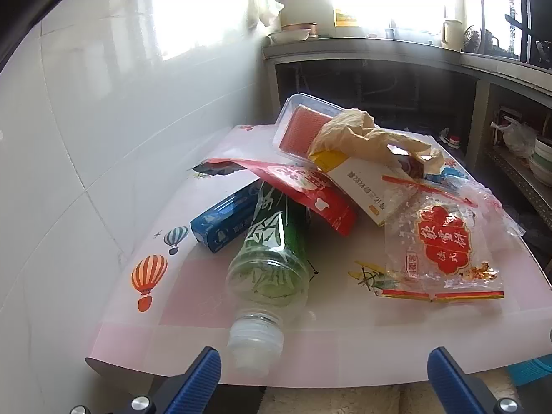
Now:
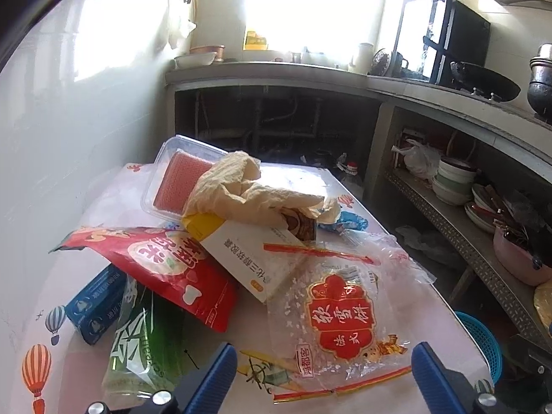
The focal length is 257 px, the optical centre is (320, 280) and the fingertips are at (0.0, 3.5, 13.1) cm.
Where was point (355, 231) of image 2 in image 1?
[456, 177]
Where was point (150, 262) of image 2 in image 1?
[287, 178]
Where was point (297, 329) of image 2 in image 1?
[408, 239]
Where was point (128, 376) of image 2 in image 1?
[263, 250]
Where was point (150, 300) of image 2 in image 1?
[285, 206]
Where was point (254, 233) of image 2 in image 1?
[373, 167]
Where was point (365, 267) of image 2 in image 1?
[464, 206]
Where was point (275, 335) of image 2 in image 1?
[388, 245]
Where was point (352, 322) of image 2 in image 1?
[452, 244]
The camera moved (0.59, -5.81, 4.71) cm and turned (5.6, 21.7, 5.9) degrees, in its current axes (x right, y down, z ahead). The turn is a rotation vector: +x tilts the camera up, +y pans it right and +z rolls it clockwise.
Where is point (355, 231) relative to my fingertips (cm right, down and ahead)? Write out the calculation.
In image 1: (456, 177)
Lens distortion: too large to triangulate
Estimated depth ~ 28.6 cm
Right of the camera = (x - centre x) * depth / focal length = (355 - 320) * 28.6 / 257 = 3.9 cm
Down from the camera = (y - centre y) * depth / focal length = (231 - 280) * 28.6 / 257 = -5.5 cm
Offset = (right, down, depth) - fingertips = (3.9, -5.5, 28.6) - (0.0, 3.5, 13.1) = (3.9, -9.0, 15.5) cm
Between the fingers? no
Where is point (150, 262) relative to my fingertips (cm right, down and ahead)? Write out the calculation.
In image 1: (287, 178)
Lens distortion: too large to triangulate
Estimated depth ~ 17.6 cm
Right of the camera ~ -13.9 cm
Down from the camera ~ -1.5 cm
Offset = (right, down, depth) - fingertips = (-13.9, -1.5, 17.6) - (0.0, 3.5, 13.1) = (-13.9, -5.0, 4.5) cm
Between the fingers? no
